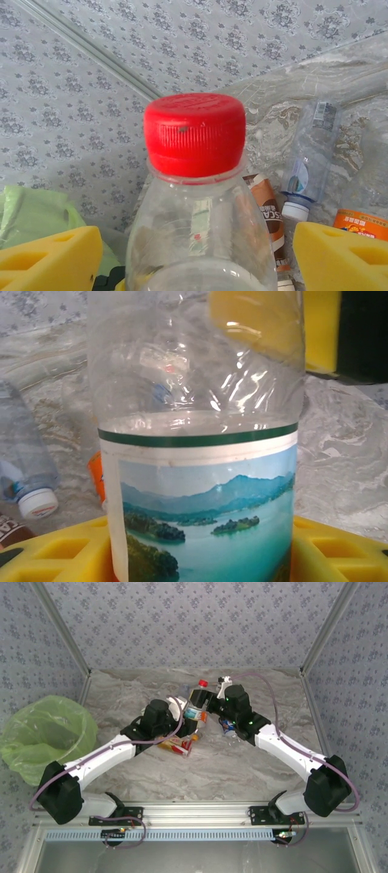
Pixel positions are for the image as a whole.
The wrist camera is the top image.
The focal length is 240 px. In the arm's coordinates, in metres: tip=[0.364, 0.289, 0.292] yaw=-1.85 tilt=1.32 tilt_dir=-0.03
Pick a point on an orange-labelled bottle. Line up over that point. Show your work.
Orange-labelled bottle: at (364, 225)
Where the gripper would land: (197, 235)
Gap right in the picture ≈ 0.030 m
Gap up in the picture ≈ 0.061 m
Picture right, in the arm's axes = (cos(yaw), sin(yaw)) = (cos(-1.85), sin(-1.85)) = (-0.276, -0.961)
Picture up, in the arm's axes = (-sin(yaw), cos(yaw)) = (0.961, -0.276)
Move = gap right × picture right + gap up × picture up = 0.030 × (-0.276, -0.961) + 0.061 × (0.961, -0.276) = (0.050, -0.046) m
New position = tip + move = (0.364, 0.289) + (0.050, -0.046) = (0.414, 0.243) m
Length of the move = √(0.050² + (-0.046)²) = 0.068 m
Lined up already (within 0.02 m)? 0.068 ≥ 0.02, so no
